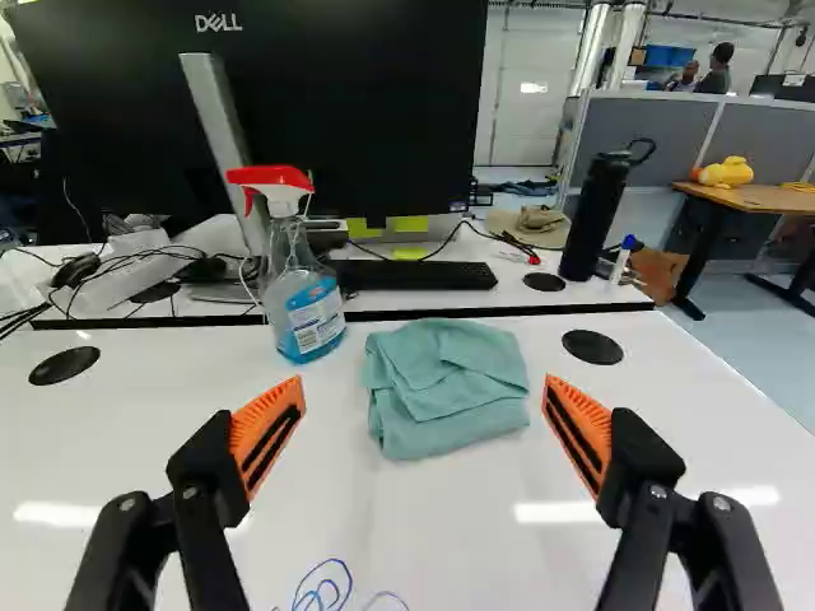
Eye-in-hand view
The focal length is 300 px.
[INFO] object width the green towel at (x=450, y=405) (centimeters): 22
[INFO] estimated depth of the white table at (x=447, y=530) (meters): 0.28
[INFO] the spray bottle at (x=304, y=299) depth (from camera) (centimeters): 42
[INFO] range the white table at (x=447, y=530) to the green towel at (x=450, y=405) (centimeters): 13
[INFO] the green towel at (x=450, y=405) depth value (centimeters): 38
